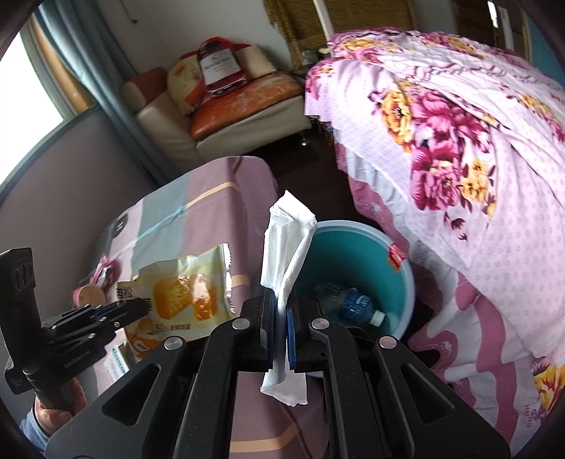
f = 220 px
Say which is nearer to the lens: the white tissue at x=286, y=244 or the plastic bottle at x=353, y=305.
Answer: the white tissue
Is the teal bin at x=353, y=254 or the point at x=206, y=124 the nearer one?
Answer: the teal bin at x=353, y=254
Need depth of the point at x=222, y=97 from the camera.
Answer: about 112.3 cm
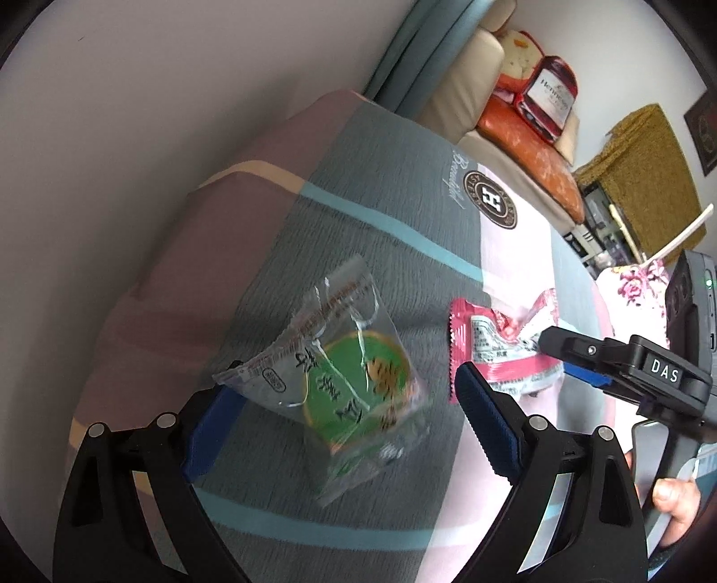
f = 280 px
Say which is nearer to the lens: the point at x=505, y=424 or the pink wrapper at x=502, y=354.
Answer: the point at x=505, y=424
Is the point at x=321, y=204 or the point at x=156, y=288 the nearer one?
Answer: the point at x=156, y=288
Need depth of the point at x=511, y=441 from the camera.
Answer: about 6.2 cm
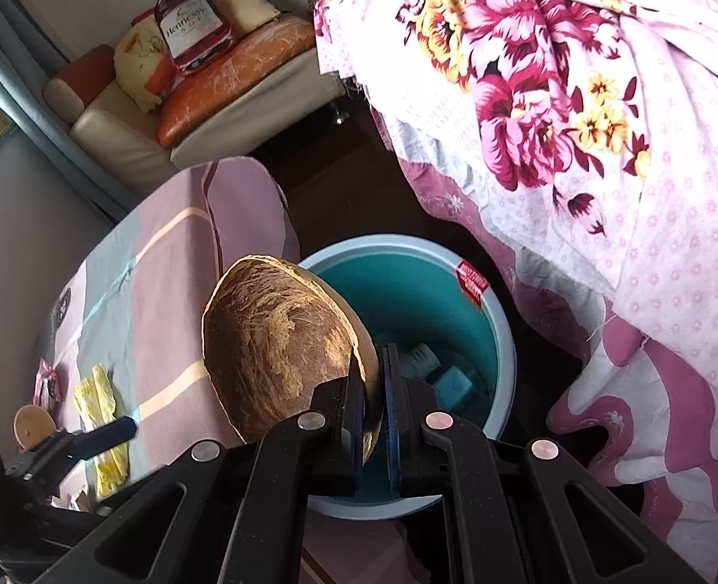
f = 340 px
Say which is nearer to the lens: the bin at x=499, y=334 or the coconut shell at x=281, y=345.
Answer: the coconut shell
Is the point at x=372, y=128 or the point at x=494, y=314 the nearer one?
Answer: the point at x=494, y=314
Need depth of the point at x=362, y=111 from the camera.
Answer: about 119.1 cm
